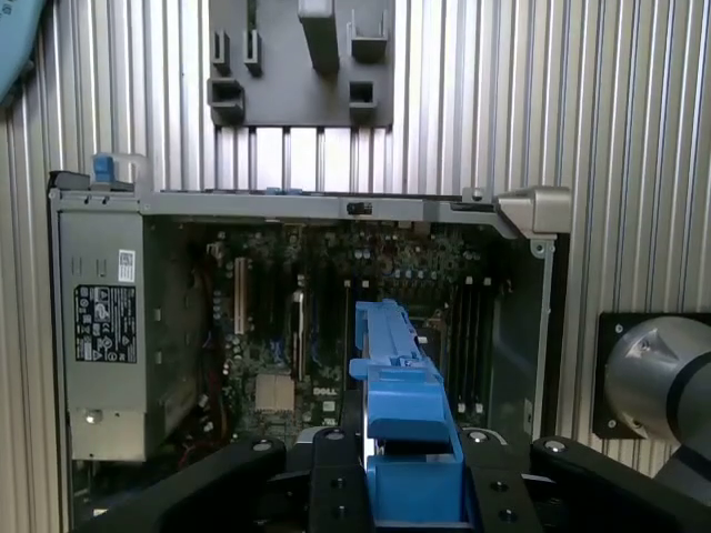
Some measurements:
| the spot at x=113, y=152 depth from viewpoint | 19.8 inches |
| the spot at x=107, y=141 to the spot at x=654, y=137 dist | 25.1 inches |
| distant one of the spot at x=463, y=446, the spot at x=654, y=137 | The spot at x=654, y=137 |
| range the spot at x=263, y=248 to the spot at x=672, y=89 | 20.1 inches |
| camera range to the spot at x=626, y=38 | 19.9 inches |
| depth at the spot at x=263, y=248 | 19.8 inches |
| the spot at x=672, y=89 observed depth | 20.0 inches |
